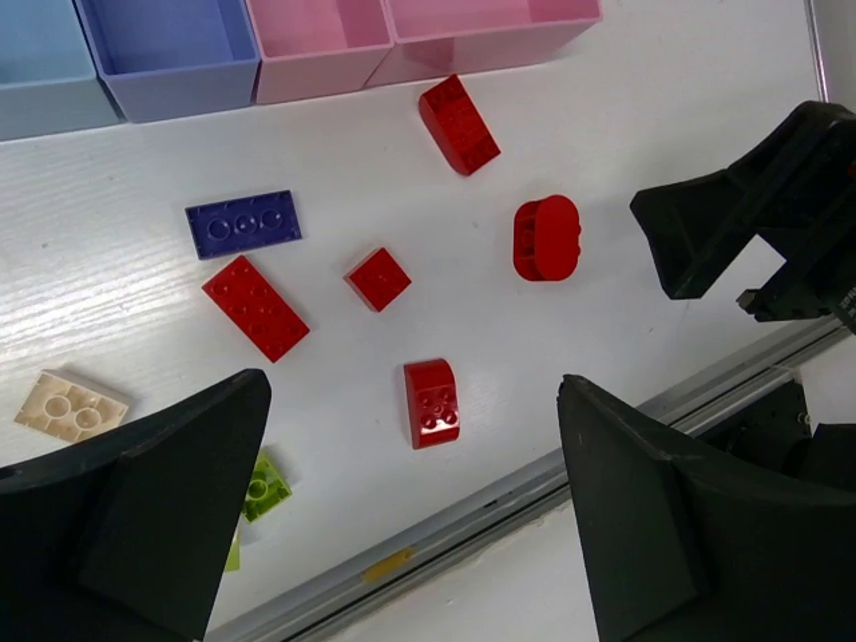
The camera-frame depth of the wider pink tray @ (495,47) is 34.2 centimeters.
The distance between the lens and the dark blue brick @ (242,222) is 32.6 centimeters.
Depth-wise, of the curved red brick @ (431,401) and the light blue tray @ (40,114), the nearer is the light blue tray.
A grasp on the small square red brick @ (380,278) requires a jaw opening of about 3.3 centimeters.
